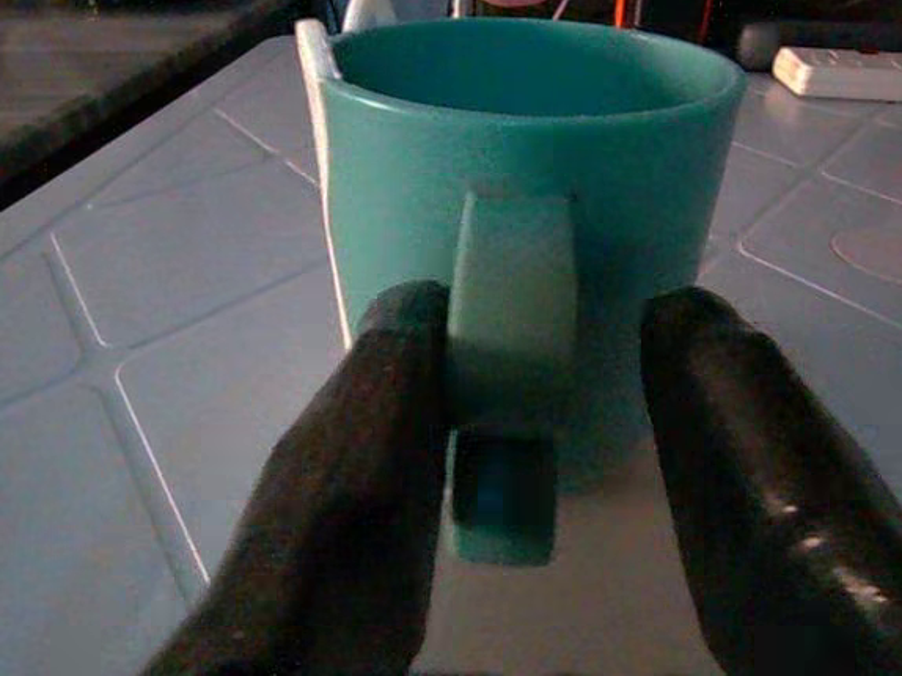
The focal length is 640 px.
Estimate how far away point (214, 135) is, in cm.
34.5
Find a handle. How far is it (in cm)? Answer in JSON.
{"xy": [511, 318], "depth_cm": 7.9}
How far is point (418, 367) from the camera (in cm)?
7.6
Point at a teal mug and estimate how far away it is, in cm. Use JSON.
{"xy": [525, 164], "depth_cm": 9.5}
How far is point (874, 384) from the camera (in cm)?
18.2
